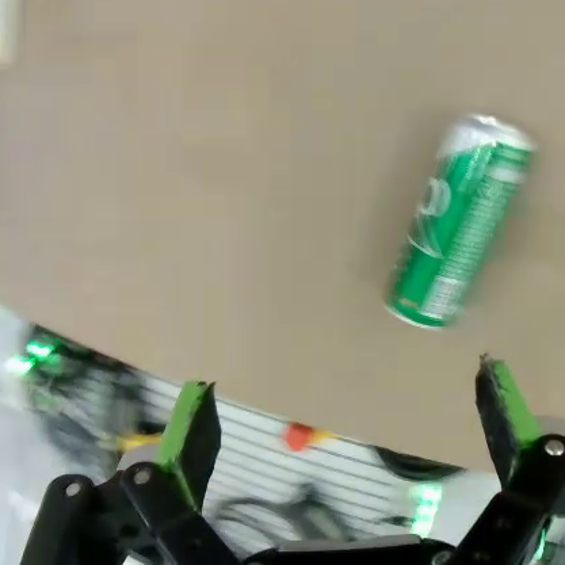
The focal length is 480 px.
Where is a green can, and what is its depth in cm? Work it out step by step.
Location: (483, 159)
Endpoints: (419, 204), (491, 239)
Apparent size = sqrt((491 - 419)^2 + (239 - 204)^2) = 80 px
Real size: about 5.0 cm
Distance = focal length * real size / apparent size = 480 * 5.0 / 80 = 30.0 cm
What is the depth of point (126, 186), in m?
0.420
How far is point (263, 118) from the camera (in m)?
0.360
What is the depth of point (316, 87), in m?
0.341
